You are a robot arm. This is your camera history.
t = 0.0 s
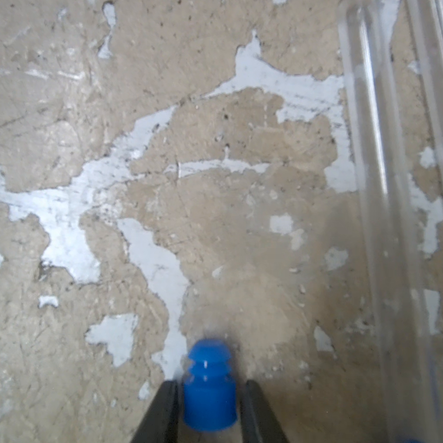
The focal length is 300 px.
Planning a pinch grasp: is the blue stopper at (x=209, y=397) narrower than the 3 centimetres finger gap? yes
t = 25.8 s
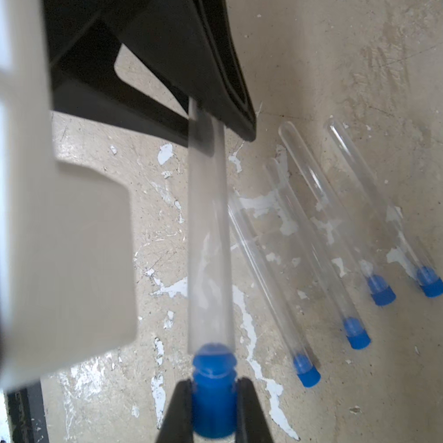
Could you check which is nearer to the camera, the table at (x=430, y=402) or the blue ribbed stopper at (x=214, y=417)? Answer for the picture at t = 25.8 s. the blue ribbed stopper
